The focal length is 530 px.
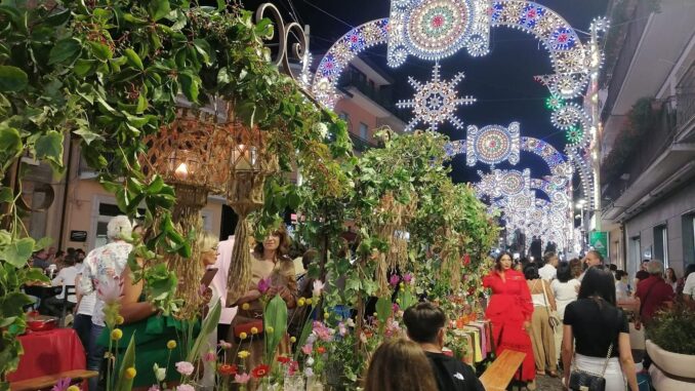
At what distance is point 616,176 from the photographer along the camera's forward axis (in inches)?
715

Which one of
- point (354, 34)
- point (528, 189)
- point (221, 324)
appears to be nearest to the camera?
point (221, 324)

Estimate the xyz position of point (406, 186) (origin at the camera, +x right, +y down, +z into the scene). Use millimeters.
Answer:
(402, -63, 3605)

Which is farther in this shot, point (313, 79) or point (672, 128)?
point (672, 128)

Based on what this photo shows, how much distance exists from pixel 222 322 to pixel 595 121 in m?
12.8

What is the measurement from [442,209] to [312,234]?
1718 millimetres

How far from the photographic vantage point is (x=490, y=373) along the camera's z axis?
4.77 m

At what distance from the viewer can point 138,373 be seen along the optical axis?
2617 mm

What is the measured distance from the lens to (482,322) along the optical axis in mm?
6621

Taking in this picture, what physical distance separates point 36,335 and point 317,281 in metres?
1.81

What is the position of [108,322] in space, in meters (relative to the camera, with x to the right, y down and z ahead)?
(-0.75, 0.40, 1.65)

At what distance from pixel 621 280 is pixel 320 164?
880 centimetres

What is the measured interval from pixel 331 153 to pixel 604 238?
46.8 feet

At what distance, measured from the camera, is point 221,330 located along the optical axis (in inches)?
154

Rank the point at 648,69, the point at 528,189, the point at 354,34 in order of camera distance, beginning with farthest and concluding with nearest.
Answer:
the point at 528,189 → the point at 648,69 → the point at 354,34

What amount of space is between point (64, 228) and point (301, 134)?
1290cm

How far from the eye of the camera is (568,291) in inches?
306

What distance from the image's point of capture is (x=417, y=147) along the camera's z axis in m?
4.12

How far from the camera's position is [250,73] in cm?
181

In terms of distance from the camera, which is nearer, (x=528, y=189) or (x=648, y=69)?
(x=648, y=69)

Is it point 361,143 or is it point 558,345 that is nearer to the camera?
point 558,345

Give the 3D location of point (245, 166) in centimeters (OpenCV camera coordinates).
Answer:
(-47, -13, 241)

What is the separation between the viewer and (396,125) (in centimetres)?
3144
